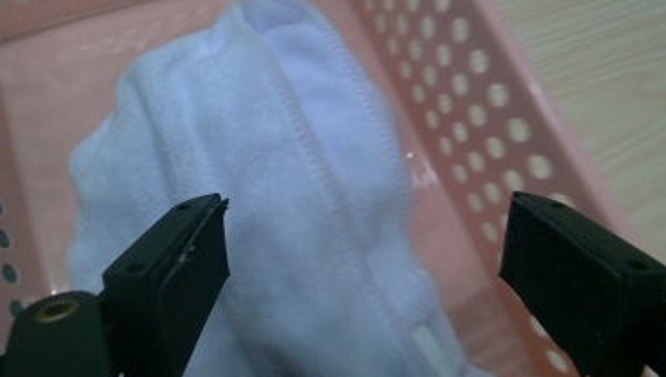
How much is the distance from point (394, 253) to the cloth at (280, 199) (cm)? about 5.3 cm
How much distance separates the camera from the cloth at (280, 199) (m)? about 0.138 m
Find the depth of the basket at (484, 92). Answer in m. about 0.151 m
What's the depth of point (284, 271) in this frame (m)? about 0.134 m
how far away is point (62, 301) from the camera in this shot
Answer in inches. about 2.4 in
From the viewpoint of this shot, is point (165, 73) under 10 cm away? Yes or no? no
